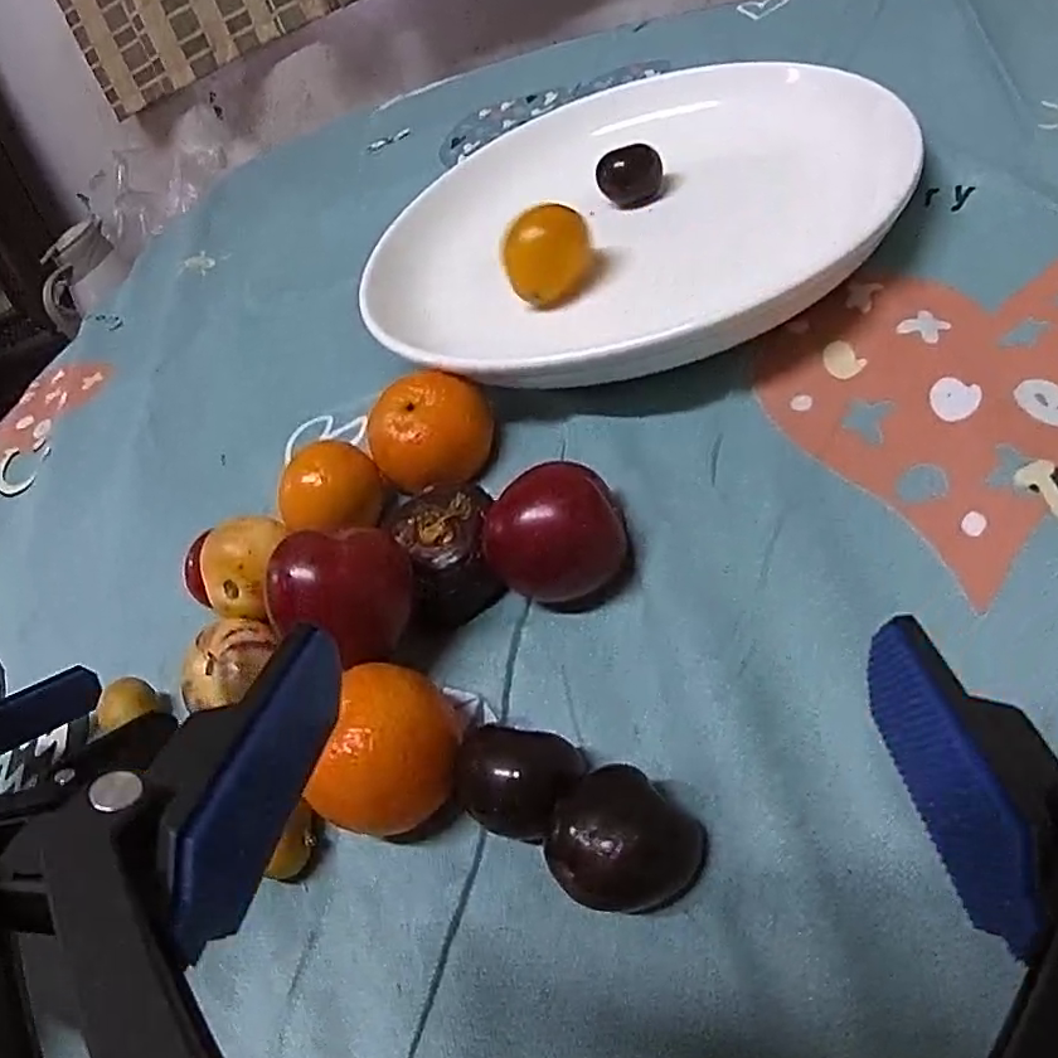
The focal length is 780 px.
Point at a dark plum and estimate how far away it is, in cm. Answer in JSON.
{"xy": [626, 173], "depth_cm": 35.8}
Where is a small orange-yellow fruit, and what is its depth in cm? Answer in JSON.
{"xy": [547, 252], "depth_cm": 31.7}
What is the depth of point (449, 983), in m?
0.14
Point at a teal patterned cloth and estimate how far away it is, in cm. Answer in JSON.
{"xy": [872, 547], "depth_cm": 19.6}
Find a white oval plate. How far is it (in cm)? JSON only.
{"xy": [809, 282], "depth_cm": 23.5}
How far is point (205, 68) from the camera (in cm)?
106.3
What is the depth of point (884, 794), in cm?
14.7
